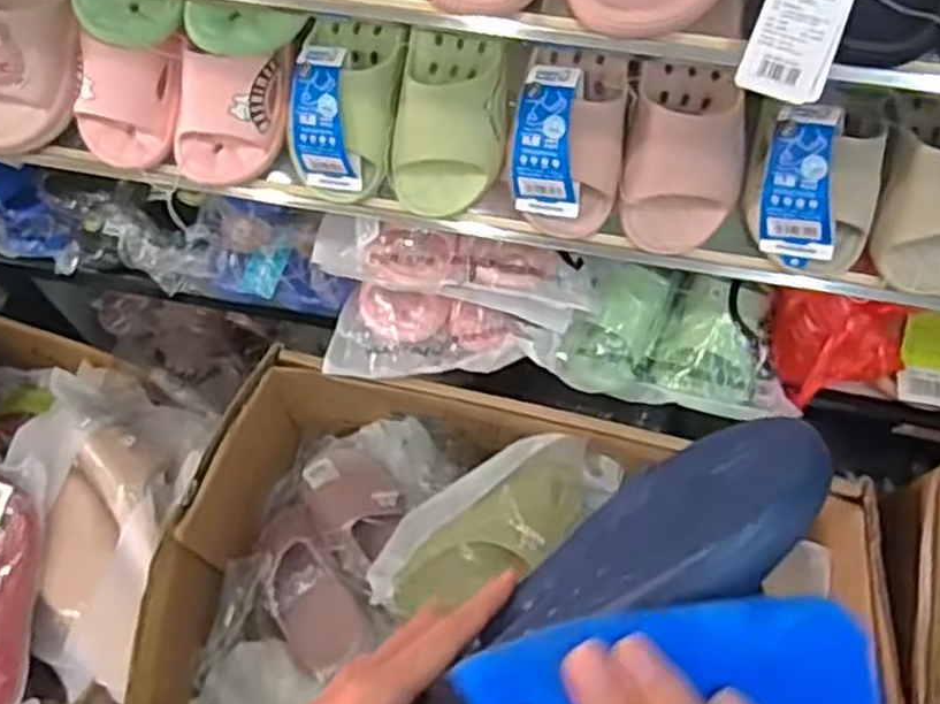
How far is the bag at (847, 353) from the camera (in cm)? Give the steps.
Opposite edges: (769, 344), (902, 344)
True size ≈ 13.8 cm
Size in pixels = 902 - 769 = 133 px
Focal length ≈ 860 px
Depth = focal length · true size / size in pixels = 860 · 13.8 / 133 = 89.2 cm
